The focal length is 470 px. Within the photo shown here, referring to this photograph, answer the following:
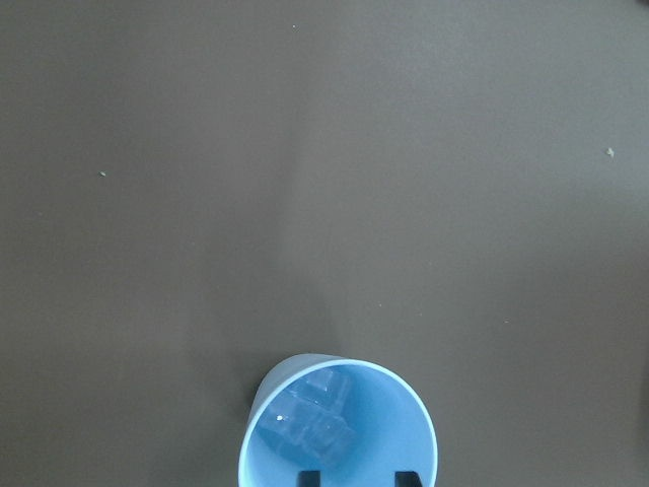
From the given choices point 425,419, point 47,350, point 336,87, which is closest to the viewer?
point 425,419

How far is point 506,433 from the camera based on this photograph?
0.283 meters

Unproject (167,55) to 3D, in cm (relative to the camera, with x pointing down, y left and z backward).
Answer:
(-10.4, 8.6, -25.7)

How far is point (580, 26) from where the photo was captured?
1.035 ft

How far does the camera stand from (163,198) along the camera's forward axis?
252 mm

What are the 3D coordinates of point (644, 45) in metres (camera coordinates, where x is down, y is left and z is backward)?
(-0.140, -0.222, -0.326)

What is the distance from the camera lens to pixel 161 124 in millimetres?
254

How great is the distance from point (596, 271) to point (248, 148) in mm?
233

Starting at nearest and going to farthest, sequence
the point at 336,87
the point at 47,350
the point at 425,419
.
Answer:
the point at 425,419 < the point at 47,350 < the point at 336,87

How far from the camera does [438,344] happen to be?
0.278 metres

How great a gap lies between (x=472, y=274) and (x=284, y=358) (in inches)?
4.84

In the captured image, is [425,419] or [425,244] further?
[425,244]

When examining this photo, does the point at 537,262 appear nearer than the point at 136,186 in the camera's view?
No

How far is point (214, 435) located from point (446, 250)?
16.7cm

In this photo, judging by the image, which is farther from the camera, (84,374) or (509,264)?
(509,264)

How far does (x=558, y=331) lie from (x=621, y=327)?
0.155 ft

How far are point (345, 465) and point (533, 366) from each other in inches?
5.28

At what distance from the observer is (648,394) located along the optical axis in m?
0.306

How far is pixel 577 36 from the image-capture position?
1.031 feet

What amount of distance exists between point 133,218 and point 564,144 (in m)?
0.268

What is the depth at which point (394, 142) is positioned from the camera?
282mm

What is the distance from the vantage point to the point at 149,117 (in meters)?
0.253

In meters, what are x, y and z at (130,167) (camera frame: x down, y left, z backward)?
(-0.041, 0.103, -0.249)
